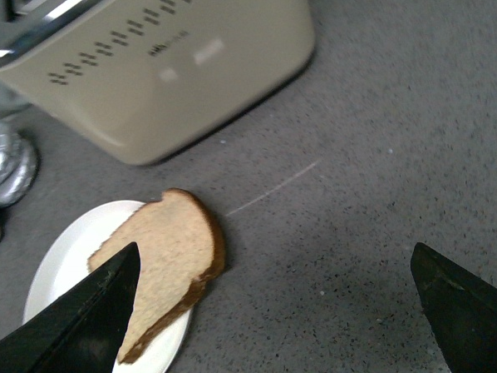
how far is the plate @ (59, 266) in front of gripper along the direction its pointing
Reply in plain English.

Around 17.4 cm to go.

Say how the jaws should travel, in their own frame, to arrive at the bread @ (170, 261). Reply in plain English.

That's 6.7 cm left, 12.8 cm down and 12.7 cm forward.

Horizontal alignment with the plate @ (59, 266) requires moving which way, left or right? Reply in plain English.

It's left for the plate @ (59, 266).

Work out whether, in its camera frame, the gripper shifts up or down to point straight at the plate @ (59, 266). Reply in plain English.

Down, in the image.

